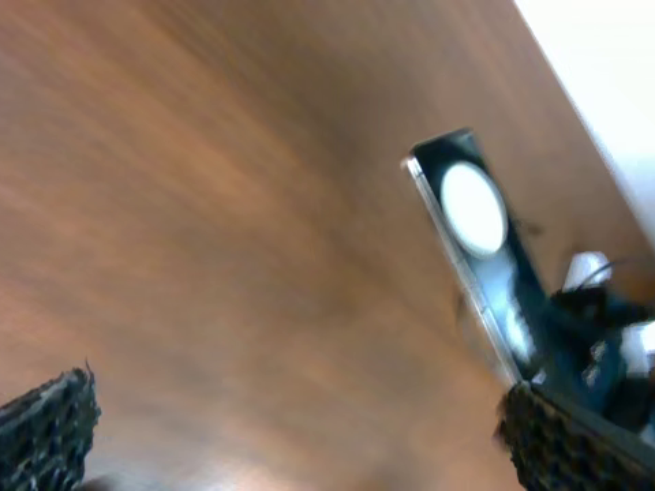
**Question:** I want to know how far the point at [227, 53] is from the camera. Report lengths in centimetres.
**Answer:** 37.2 centimetres.

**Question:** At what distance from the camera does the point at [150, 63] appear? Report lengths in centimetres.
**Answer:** 33.4 centimetres.

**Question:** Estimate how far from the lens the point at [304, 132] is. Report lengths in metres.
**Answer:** 0.419 metres.

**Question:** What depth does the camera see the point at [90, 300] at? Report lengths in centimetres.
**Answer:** 30.5 centimetres.

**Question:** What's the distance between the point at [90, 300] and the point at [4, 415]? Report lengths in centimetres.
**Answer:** 26.0 centimetres.

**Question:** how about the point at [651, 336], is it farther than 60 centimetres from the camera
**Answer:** No.

